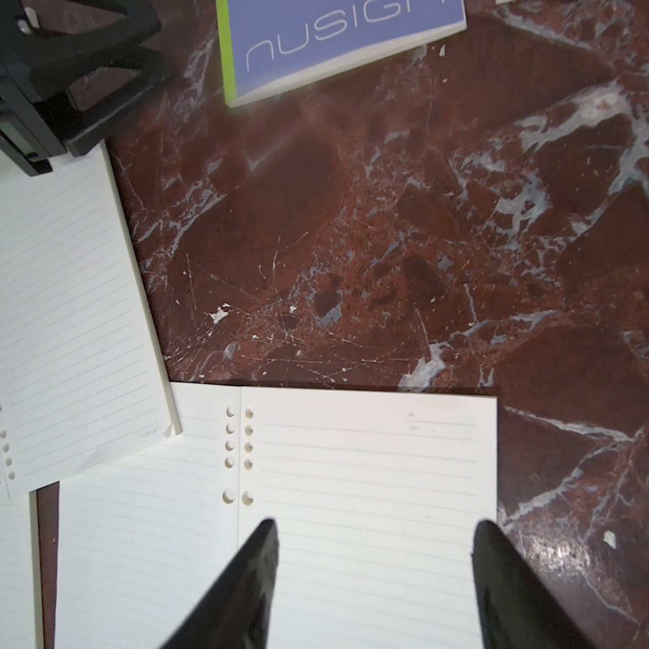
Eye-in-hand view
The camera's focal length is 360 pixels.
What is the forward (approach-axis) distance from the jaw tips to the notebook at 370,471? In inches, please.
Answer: 3.3 inches
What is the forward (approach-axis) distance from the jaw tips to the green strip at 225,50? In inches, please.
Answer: 8.4 inches
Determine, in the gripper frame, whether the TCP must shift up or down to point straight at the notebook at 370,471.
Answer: Down
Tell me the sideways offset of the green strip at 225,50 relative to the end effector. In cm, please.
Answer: Left by 9.7 centimetres
